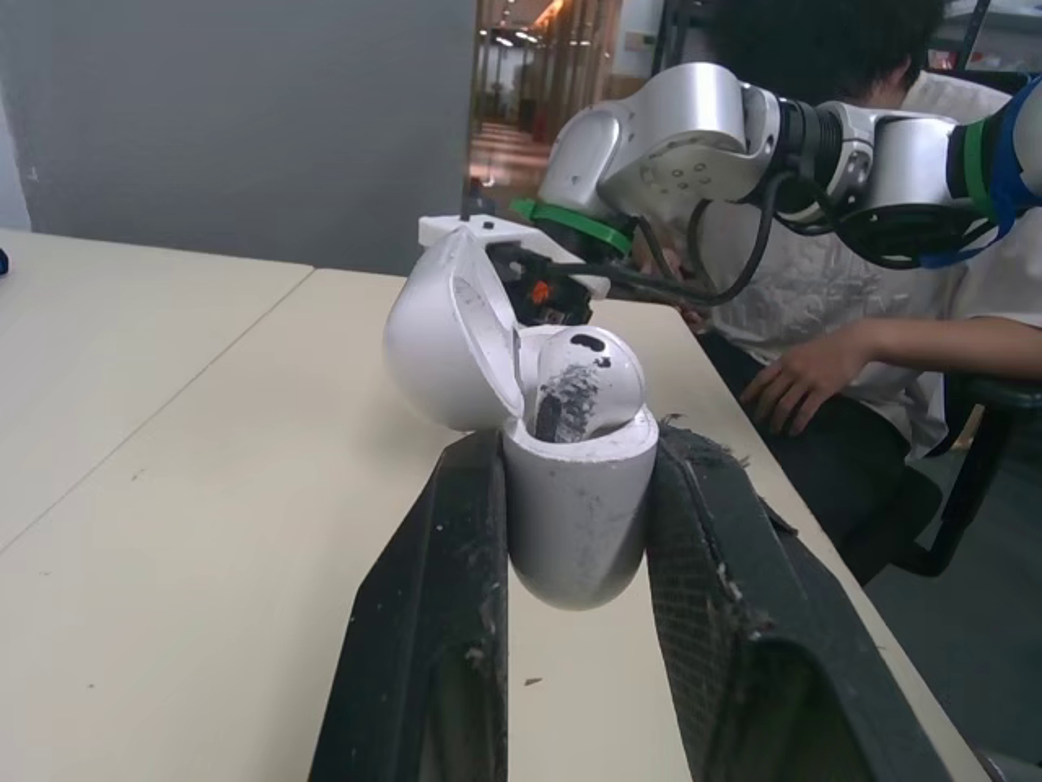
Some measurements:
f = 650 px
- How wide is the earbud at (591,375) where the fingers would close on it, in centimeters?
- I'd estimate 1.4 cm.
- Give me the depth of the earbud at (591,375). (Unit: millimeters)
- It's 83 mm away.
